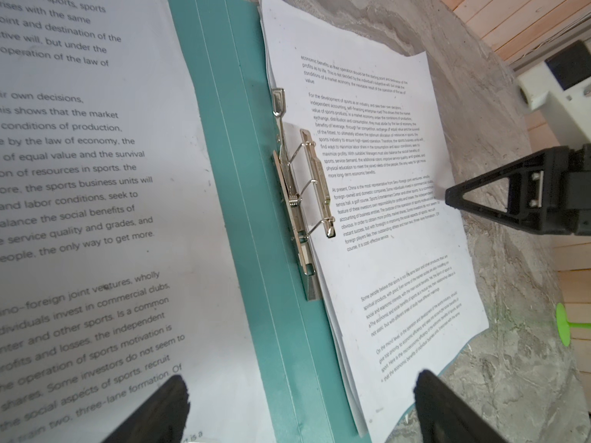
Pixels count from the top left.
Question: Calculate the tool-frame translation, excluding approach, that aligns the gripper with the metal spine clip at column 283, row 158.
Answer: left 10 millimetres, then up 53 millimetres

Question: How much further along its pointing direction must the tool tip go to reach the level of the teal folder?
Answer: 151 millimetres

Question: Along the line the hand is pointing, how far ahead of the fingertips does the metal spine clip lie?
Answer: 121 millimetres

